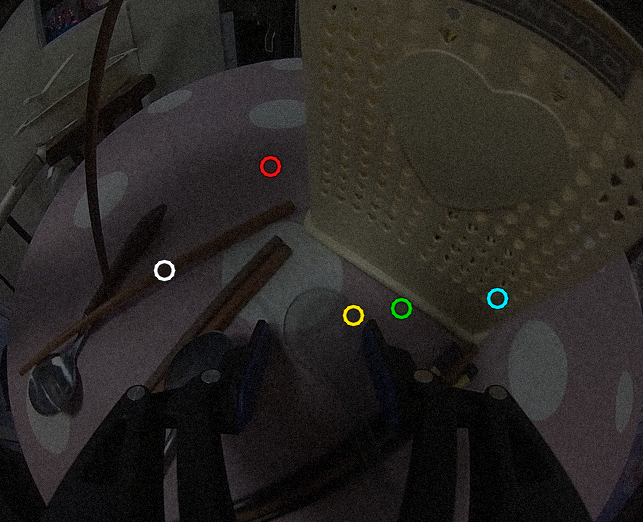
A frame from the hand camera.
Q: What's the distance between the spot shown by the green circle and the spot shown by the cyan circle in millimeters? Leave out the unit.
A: 50
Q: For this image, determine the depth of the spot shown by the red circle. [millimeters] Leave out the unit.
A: 183
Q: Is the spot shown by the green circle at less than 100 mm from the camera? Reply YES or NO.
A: NO
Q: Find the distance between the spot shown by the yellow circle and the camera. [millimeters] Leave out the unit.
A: 127
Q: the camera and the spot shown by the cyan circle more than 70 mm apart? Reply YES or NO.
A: YES
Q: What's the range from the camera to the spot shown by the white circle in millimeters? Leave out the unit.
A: 127
